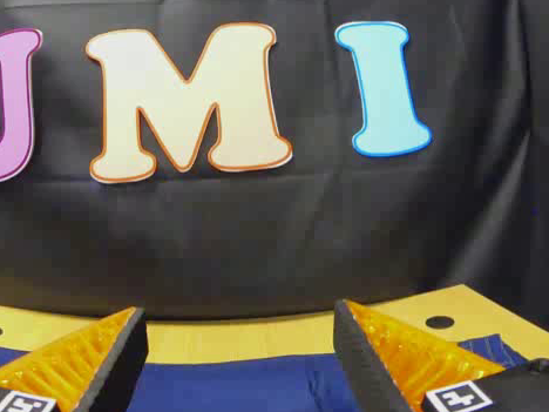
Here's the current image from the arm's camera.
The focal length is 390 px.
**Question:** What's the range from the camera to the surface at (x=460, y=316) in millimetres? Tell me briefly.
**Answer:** It's about 695 millimetres away.

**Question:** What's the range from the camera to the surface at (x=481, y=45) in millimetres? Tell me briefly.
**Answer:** It's about 770 millimetres away.

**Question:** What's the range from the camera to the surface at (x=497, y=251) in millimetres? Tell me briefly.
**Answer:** It's about 893 millimetres away.

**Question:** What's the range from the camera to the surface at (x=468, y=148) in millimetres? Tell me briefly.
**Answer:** It's about 812 millimetres away.

